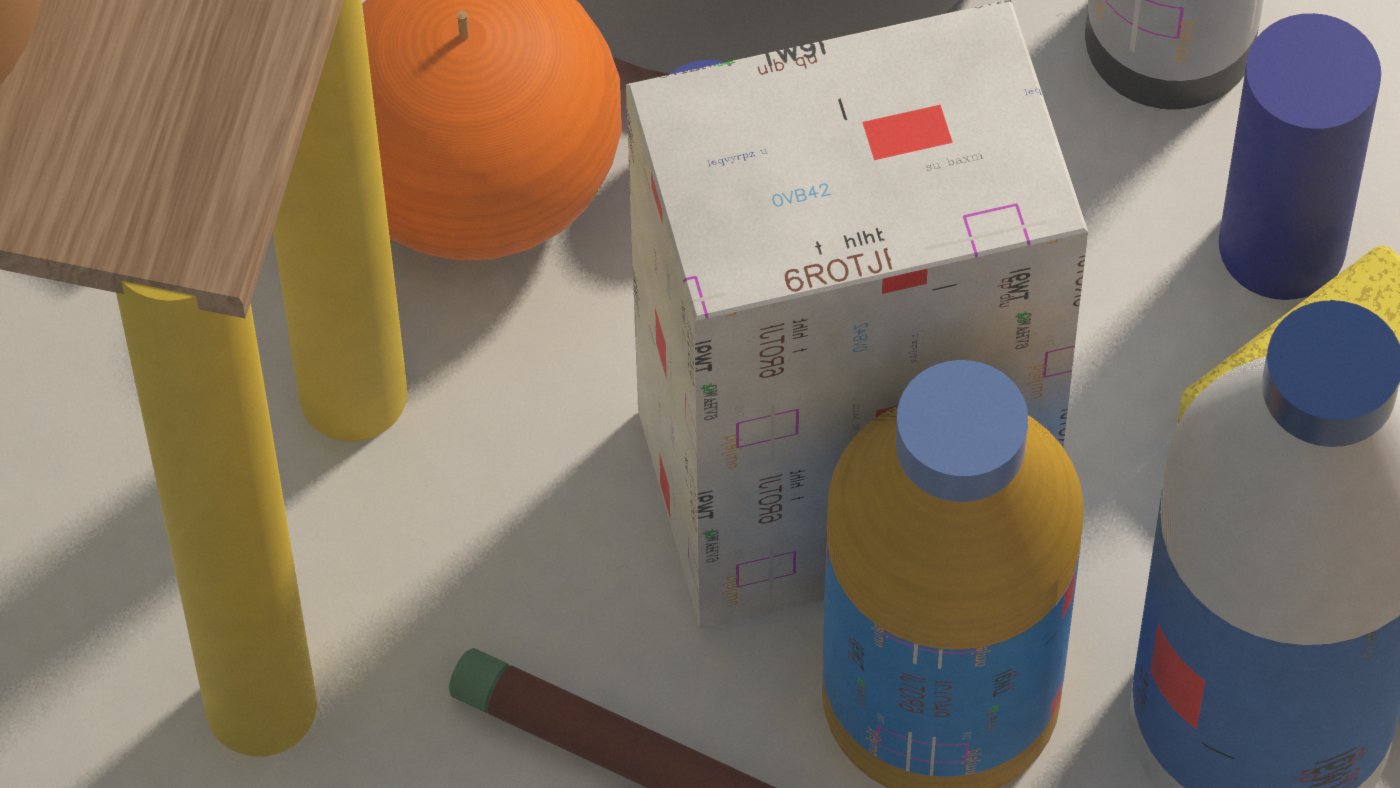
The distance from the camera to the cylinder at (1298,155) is one hundred thirty-four centimetres.
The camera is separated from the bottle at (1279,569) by one hundred twenty-one centimetres.
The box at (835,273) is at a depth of one hundred twenty-two centimetres.
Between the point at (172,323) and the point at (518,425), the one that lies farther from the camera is the point at (518,425).
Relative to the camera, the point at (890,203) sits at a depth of one hundred twenty-three centimetres.
